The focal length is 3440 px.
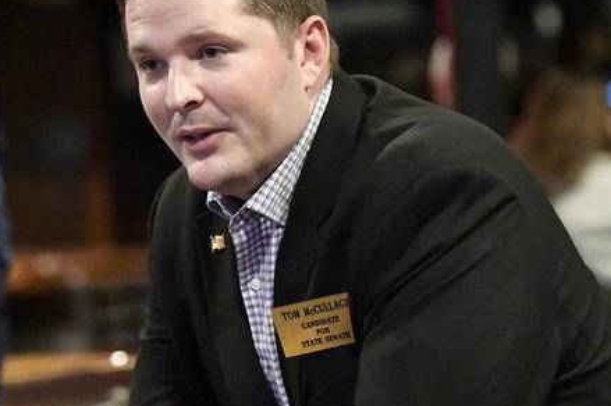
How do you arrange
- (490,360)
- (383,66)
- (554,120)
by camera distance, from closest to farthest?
1. (490,360)
2. (554,120)
3. (383,66)

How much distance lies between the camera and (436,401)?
3808mm

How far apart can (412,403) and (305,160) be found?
1.65 ft

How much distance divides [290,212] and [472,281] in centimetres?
40

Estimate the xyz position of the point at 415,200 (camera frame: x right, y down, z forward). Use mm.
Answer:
(128, -2, 4002)

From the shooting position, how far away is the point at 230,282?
4358 millimetres

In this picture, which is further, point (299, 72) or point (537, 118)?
point (537, 118)

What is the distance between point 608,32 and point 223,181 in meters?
18.8

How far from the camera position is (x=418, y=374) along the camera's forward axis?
12.6 feet

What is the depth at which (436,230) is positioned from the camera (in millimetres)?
3947

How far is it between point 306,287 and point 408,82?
18020 millimetres

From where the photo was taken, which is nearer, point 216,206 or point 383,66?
point 216,206

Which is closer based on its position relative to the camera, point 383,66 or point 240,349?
point 240,349

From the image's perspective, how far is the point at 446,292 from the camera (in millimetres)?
3882

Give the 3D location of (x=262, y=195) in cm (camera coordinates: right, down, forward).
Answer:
(-5, -1, 427)

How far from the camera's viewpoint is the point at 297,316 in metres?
4.16

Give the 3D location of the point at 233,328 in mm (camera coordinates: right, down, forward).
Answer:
(-91, 158, 4310)

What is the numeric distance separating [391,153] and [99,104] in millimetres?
16546

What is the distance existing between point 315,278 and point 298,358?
0.10m

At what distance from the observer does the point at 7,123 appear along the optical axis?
20277mm

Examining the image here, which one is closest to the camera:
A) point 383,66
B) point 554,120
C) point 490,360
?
point 490,360

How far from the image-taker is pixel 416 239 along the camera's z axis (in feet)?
13.0

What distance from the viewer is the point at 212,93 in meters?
4.13
